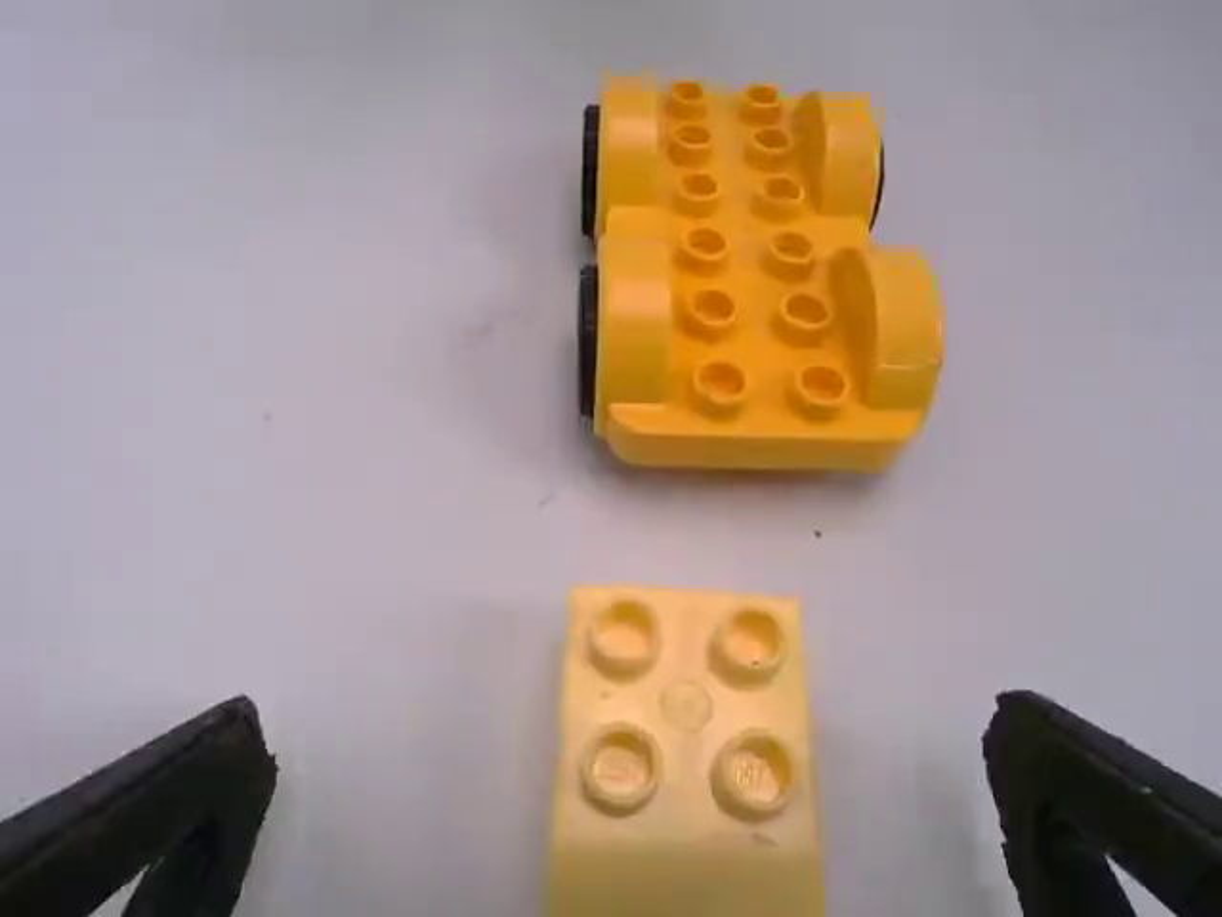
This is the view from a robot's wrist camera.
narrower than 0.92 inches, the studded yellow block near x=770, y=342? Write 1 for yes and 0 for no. 0
